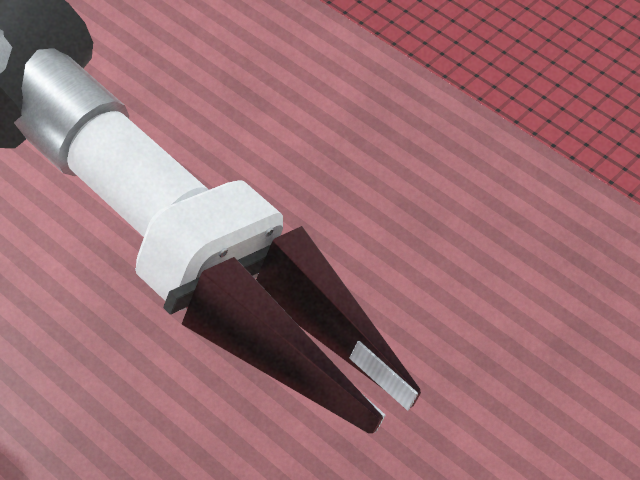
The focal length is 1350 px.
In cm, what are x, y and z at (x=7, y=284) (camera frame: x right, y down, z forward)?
(-23.4, 3.3, 101.2)

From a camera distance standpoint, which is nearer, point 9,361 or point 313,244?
point 313,244

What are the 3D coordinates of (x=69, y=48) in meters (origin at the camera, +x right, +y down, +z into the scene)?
(-0.136, -0.104, 0.732)

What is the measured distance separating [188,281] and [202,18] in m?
0.580

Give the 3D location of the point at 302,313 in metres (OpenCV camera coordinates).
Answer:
(-0.009, 0.037, 0.675)

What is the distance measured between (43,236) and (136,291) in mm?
91

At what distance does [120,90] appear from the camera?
1134 millimetres

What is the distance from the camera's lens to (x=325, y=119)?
1117mm

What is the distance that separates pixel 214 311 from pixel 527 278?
43.2 cm

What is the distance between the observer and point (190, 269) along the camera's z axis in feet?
2.118

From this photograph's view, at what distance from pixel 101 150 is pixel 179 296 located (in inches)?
3.94

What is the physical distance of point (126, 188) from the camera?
0.680 metres

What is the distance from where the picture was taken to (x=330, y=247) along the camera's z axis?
1.037m

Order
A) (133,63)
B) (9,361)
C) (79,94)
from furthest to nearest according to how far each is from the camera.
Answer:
1. (133,63)
2. (9,361)
3. (79,94)

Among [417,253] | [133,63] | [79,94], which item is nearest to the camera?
[79,94]

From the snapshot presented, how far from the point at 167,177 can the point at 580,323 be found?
427 millimetres

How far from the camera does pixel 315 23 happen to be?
118.5 centimetres

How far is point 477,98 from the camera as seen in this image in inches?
93.88

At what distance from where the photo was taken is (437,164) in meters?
1.088

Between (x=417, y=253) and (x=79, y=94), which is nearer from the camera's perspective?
(x=79, y=94)

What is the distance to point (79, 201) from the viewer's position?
41.79 inches

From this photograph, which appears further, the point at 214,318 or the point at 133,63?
the point at 133,63

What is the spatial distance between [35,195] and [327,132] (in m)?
0.240
